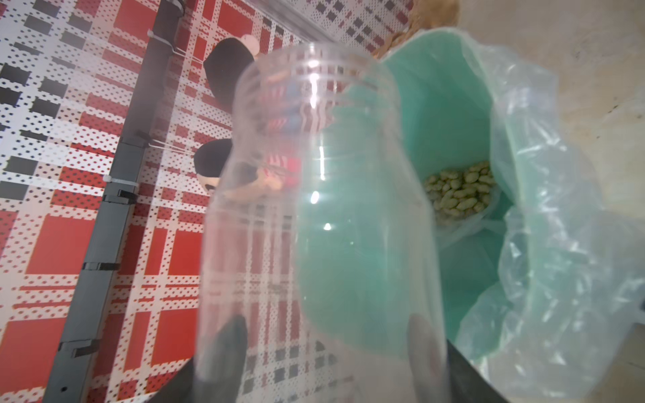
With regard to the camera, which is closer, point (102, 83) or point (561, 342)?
point (561, 342)

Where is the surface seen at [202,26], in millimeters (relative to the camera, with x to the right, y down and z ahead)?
(-257, -336, 469)

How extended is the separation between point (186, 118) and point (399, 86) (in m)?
0.39

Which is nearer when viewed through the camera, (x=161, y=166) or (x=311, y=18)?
(x=161, y=166)

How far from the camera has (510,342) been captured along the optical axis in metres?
0.09

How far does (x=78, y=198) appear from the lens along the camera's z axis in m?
0.31

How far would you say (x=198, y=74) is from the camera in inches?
17.64

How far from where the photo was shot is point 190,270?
0.38m

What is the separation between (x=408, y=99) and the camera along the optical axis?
0.23m

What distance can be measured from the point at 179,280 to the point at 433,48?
1.436 ft

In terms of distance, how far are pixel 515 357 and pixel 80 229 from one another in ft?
1.51

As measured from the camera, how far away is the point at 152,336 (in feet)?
1.09

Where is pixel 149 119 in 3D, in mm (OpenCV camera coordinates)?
(-271, -115, 347)

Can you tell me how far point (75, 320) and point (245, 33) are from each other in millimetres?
572

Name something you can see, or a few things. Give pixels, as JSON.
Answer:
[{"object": "clear lidless jar", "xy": [314, 209]}]

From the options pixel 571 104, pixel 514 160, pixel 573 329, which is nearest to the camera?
pixel 573 329

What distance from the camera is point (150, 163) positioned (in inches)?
14.64

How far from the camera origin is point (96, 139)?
0.33m
